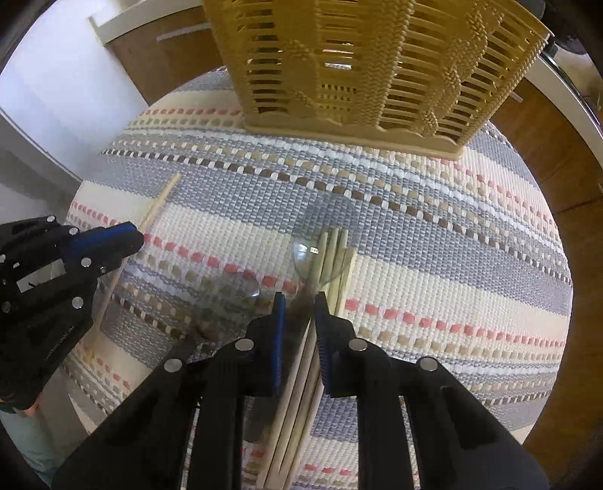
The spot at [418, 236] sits 16.5 centimeters from the camera.
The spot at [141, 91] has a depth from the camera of 35.2 centimeters.
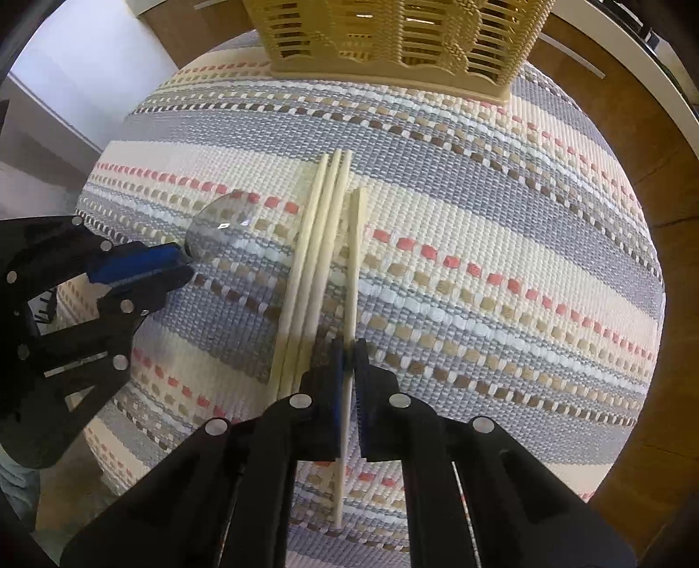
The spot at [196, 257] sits 16.1 centimeters from the camera.
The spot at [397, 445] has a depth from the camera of 6.8 centimeters.
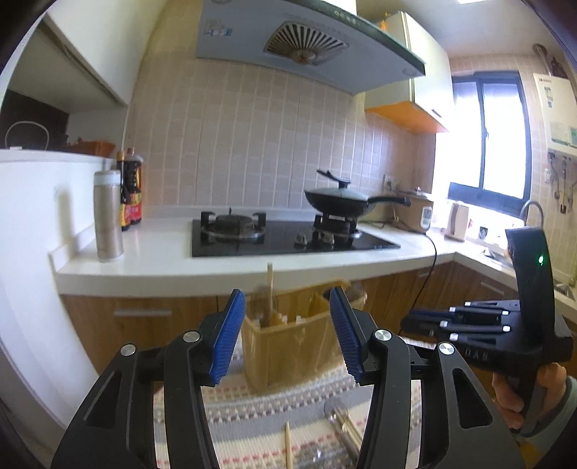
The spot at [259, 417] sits 23.5 centimeters from the camera.
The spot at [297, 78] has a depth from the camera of 90.8 centimeters.
